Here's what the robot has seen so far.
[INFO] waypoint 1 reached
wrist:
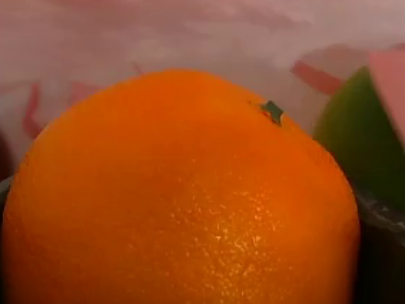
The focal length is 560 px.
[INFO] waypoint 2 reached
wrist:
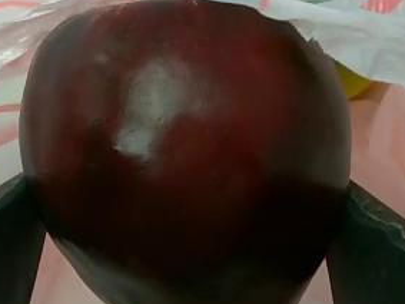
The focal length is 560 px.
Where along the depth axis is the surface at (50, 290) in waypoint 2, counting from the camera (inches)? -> 13.3 inches
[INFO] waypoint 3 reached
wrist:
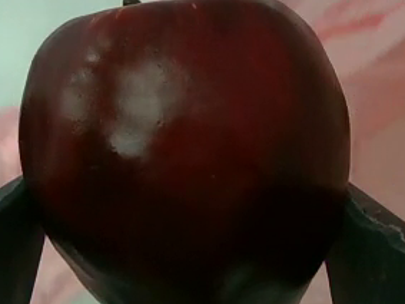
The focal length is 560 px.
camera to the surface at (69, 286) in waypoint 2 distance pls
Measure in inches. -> 13.0 inches
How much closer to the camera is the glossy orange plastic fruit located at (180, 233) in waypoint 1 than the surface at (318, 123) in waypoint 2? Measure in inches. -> 0.9 inches
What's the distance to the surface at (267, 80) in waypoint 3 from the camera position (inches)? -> 4.3 inches
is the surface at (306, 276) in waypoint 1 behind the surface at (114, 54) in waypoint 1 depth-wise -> no
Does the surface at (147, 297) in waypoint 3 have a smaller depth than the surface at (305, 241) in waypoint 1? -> no
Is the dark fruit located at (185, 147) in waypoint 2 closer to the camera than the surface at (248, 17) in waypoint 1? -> yes
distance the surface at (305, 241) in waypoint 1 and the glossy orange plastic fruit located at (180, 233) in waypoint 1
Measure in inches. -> 0.9 inches
